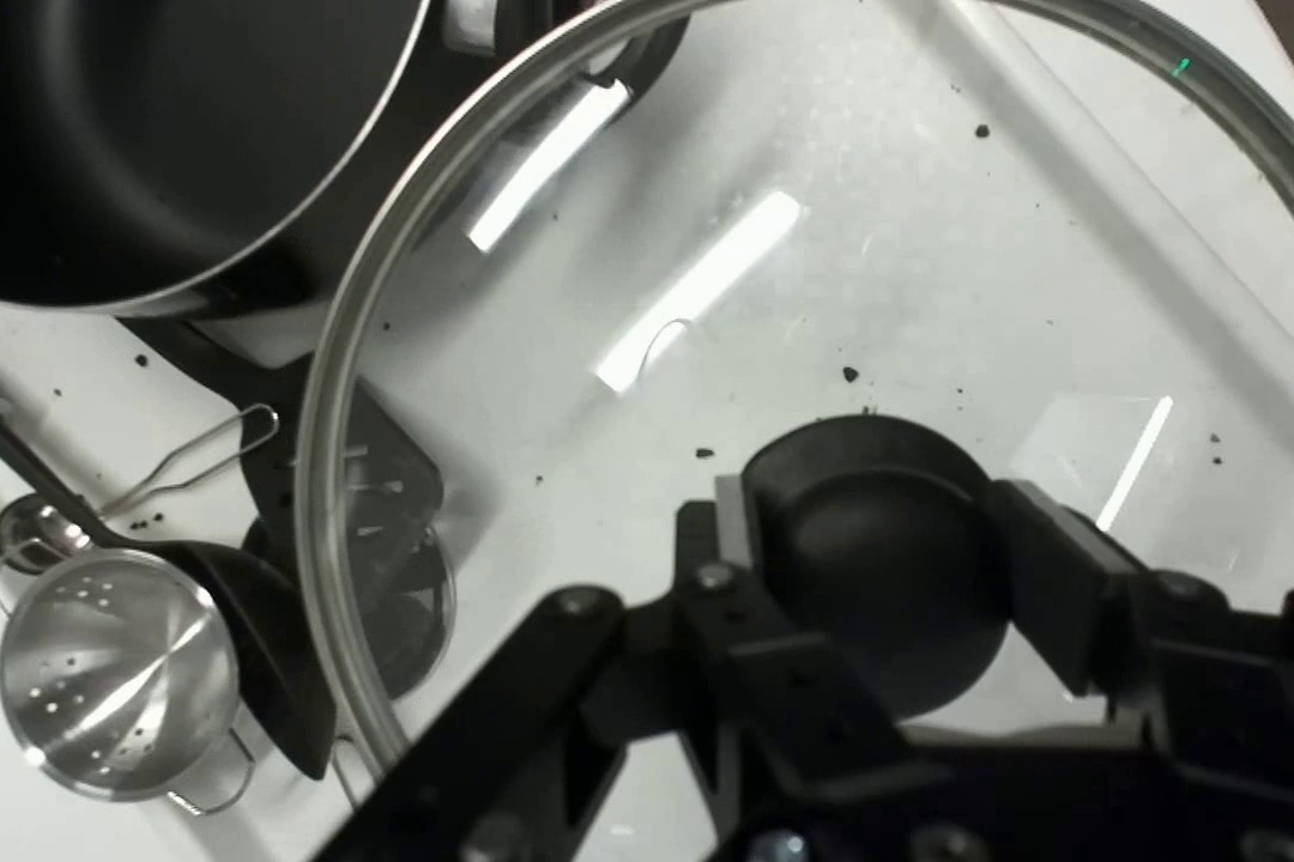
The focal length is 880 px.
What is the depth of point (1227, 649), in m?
0.107
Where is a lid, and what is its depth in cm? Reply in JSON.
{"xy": [972, 219], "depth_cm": 32.7}
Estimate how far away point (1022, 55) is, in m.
0.316
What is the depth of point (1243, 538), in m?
0.320
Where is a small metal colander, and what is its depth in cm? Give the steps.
Position in the image: (119, 666)
Opposite edges: (98, 550), (138, 798)
Span in pixels = √((138 - 98)² + (798 - 550)²) = 251 px
Real span ≈ 9.9 cm
Depth = focal length · real span / span in pixels = 880 · 9.9 / 251 = 34.7 cm
